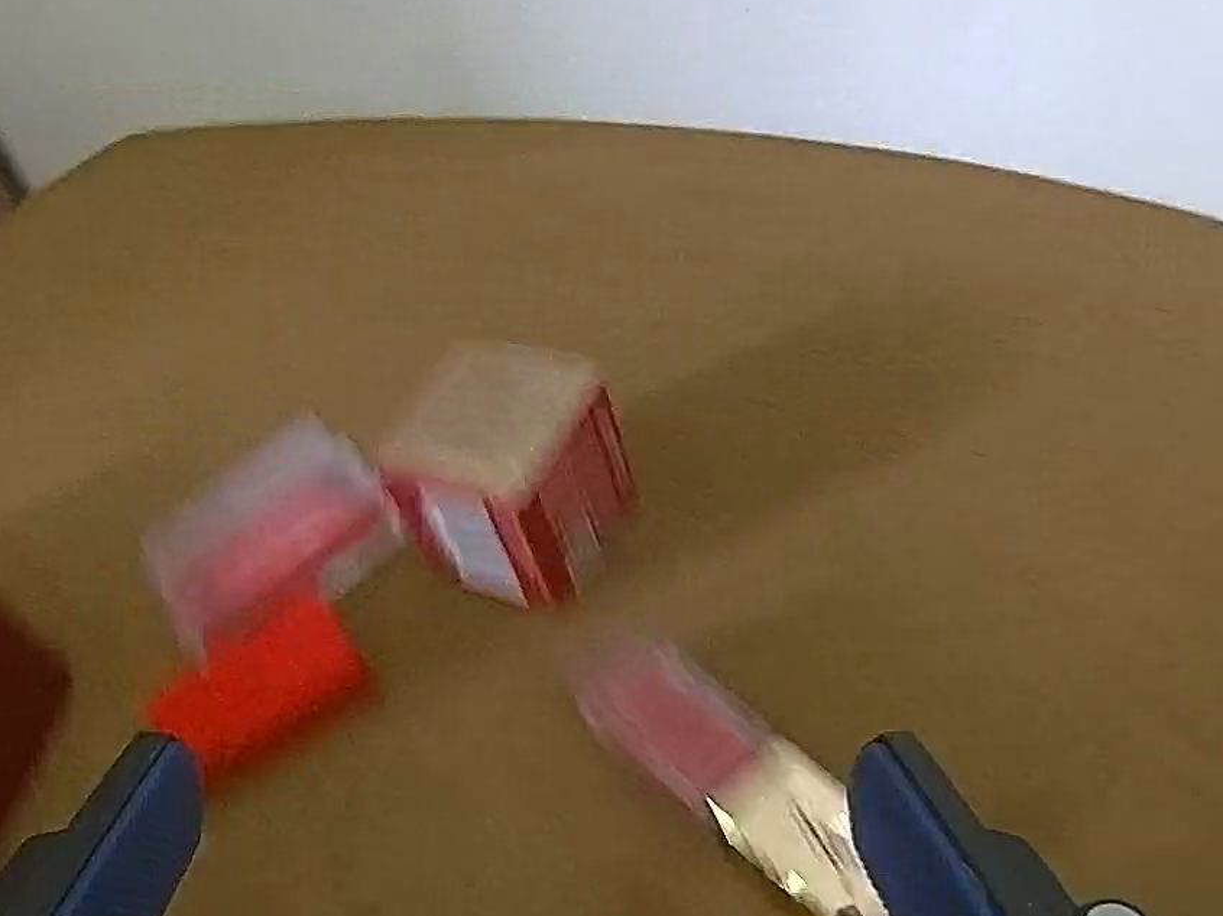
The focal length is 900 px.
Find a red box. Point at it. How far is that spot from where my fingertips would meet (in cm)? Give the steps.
Where the fingertips would meet: pixel (530, 745), depth: about 12.9 cm
Red box: pixel (502, 471), depth: about 21.5 cm
Ahead = object depth - fingertip depth = 21.5 - 12.9 = 8.6 cm
Right of the fingertips: about -0.6 cm
Down from the fingertips: about -4.3 cm
Straight-line distance = sqrt(ahead^2 + right^2 + down^2) = sqrt(8.6^2 + (-0.6)^2 + (-4.3)^2) = 9.6 cm
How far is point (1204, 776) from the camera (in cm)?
15.4
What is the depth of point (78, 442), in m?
0.361
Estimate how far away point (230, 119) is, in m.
0.587
